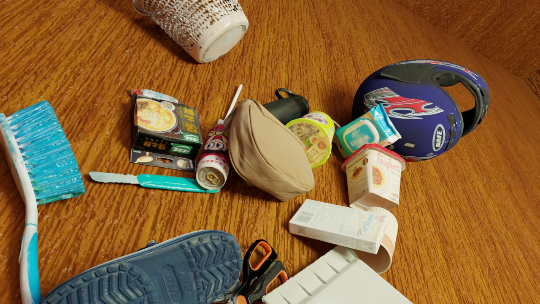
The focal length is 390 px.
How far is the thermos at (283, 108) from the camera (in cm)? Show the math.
Edge pixels: (275, 90), (303, 116)
Real span parallel to the image plane ≈ 8.3 cm
Span in the image = sqrt((303 - 275)^2 + (116 - 90)^2) = 38 px
Distance = focal length * real span / span in the image = 390 * 8.3 / 38 = 85.2 cm
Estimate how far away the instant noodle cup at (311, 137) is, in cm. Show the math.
Edge pixels: (294, 119), (322, 164)
Real span parallel to the image plane ≈ 11.6 cm
Span in the image = sqrt((322 - 294)^2 + (164 - 119)^2) = 53 px
Distance = focal length * real span / span in the image = 390 * 11.6 / 53 = 85.4 cm
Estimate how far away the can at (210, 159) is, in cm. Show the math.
Edge pixels: (222, 121), (200, 186)
Real span parallel to the image plane ≈ 12.1 cm
Span in the image = sqrt((222 - 200)^2 + (186 - 121)^2) = 69 px
Distance = focal length * real span / span in the image = 390 * 12.1 / 69 = 68.4 cm
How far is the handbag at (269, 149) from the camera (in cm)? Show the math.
Edge pixels: (225, 118), (307, 191)
Real span parallel to the image plane ≈ 19.8 cm
Span in the image = sqrt((307 - 225)^2 + (191 - 118)^2) = 110 px
Distance = focal length * real span / span in the image = 390 * 19.8 / 110 = 70.2 cm
